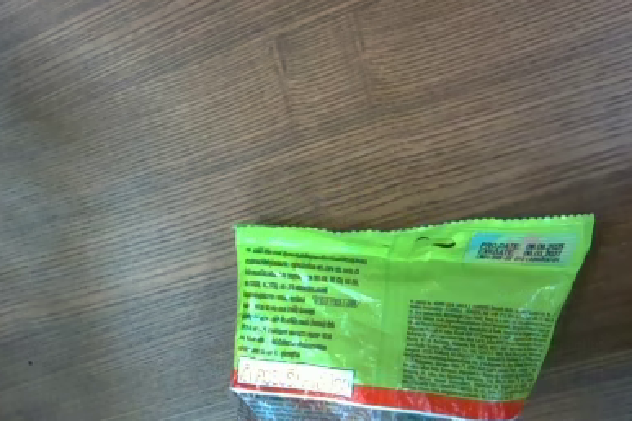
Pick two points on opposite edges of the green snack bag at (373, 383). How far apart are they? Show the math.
Real size ~ 12.3 cm
Opposite edges: (232, 375), (528, 392)
Size in pixels = sqrt((528 - 232)**2 + (392 - 375)**2) = 296 px
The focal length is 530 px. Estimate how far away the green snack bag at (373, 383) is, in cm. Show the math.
Depth = focal length * real size / size in pixels = 530 * 12.3 / 296 = 22.0 cm
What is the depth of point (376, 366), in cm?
22.3
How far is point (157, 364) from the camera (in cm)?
26.8
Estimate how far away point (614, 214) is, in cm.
23.0
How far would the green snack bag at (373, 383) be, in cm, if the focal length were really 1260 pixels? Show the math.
Depth = focal length * real size / size in pixels = 1260 * 12.3 / 296 = 52.4 cm
